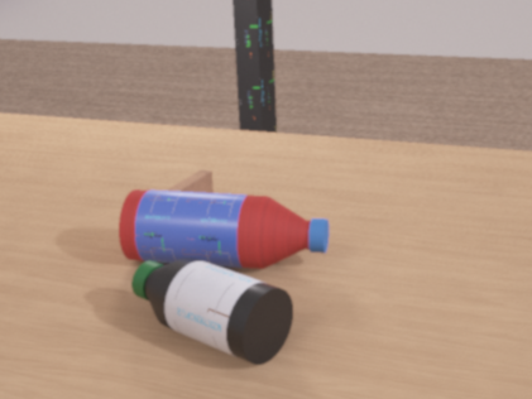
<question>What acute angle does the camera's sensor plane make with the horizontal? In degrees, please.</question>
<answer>69</answer>
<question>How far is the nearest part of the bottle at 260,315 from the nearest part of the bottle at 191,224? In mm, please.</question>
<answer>46</answer>
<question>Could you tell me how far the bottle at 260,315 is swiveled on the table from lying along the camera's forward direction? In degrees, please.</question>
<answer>49</answer>
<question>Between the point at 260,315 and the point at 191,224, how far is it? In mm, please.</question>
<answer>157</answer>
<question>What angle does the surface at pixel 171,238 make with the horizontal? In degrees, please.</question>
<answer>83</answer>
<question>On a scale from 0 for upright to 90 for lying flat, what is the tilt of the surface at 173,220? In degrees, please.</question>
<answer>35</answer>
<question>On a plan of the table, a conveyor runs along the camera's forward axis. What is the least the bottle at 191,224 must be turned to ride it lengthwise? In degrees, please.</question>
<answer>75</answer>
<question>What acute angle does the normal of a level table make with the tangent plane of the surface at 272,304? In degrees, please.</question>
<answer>0</answer>
